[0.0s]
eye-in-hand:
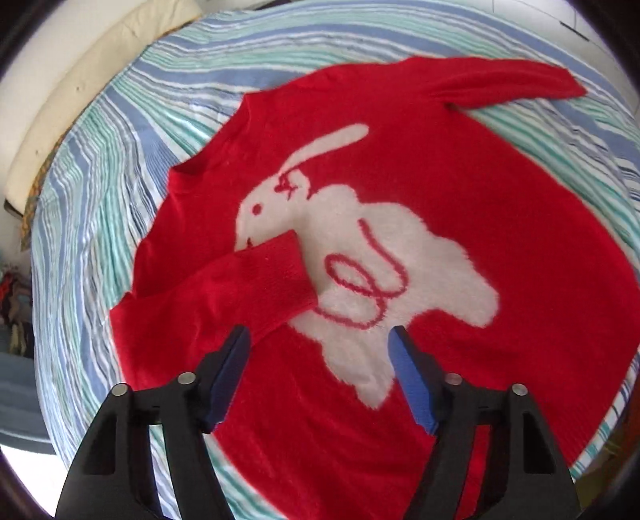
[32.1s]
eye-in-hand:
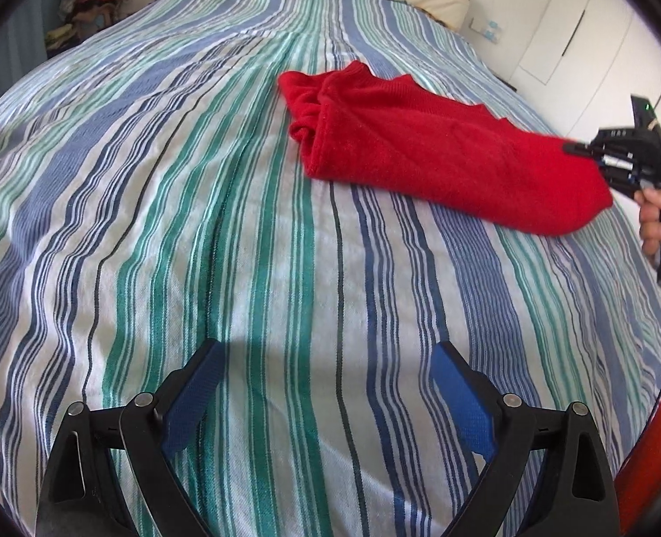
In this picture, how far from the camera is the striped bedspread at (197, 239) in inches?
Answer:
approx. 5.0 inches
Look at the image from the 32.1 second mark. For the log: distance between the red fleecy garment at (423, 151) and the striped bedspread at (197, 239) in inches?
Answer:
approx. 7.2 inches
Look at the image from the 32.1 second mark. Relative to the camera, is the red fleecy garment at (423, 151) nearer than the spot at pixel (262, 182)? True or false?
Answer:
false
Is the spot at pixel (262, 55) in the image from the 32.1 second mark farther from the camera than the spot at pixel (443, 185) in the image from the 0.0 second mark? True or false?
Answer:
true
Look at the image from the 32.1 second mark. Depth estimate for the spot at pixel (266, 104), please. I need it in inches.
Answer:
approx. 8.3 inches
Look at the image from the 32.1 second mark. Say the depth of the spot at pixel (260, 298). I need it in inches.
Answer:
approx. 4.7 inches
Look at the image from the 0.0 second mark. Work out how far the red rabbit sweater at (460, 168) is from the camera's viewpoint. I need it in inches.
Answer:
approx. 5.6 inches
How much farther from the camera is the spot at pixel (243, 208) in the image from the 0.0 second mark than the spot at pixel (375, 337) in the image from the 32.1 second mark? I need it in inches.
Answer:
3.2 inches
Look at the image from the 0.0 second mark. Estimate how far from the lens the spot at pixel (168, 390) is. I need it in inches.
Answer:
approx. 2.5 inches
